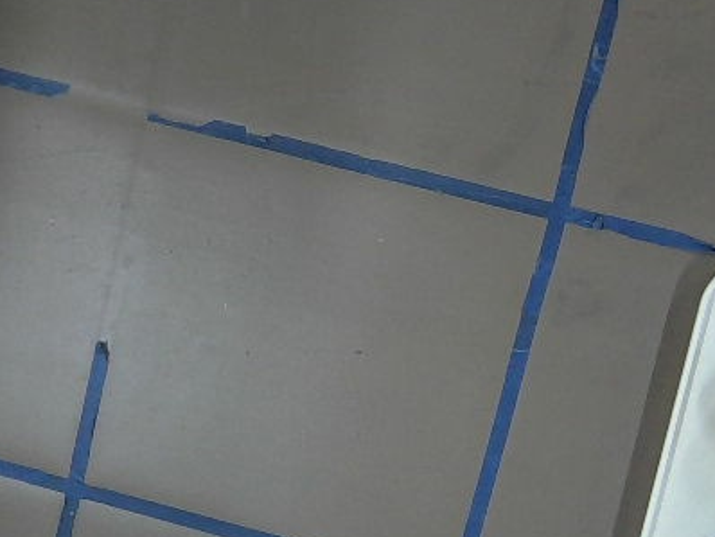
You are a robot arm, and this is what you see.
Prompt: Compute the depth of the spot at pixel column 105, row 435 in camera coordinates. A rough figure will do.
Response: 0.53 m.

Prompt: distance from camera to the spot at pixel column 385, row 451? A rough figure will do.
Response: 0.51 m.

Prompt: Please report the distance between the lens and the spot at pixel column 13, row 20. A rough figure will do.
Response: 0.51 m.

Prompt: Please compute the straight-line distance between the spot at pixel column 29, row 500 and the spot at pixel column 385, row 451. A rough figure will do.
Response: 0.23 m.

